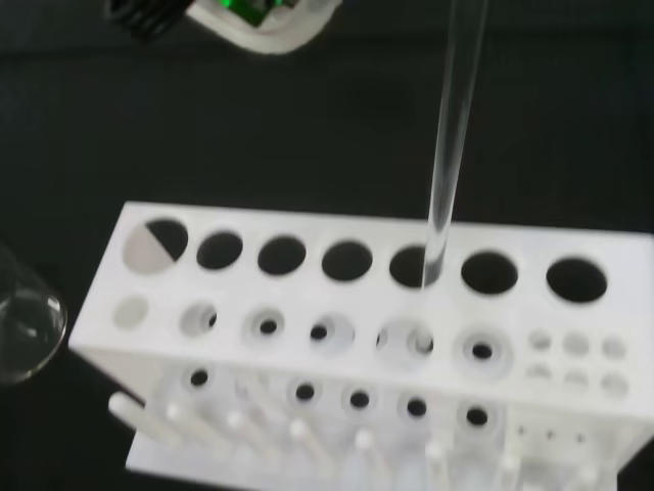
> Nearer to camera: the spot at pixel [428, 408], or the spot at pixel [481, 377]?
the spot at pixel [481, 377]
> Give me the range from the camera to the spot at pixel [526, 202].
~35.8 cm
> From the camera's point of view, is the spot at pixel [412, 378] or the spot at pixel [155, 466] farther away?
the spot at pixel [155, 466]
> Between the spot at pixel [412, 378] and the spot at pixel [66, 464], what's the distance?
~20.4 cm
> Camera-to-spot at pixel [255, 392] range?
~27.3 cm
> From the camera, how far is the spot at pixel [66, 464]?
~32.5 cm
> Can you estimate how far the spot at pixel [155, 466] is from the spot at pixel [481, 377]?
~17.8 cm
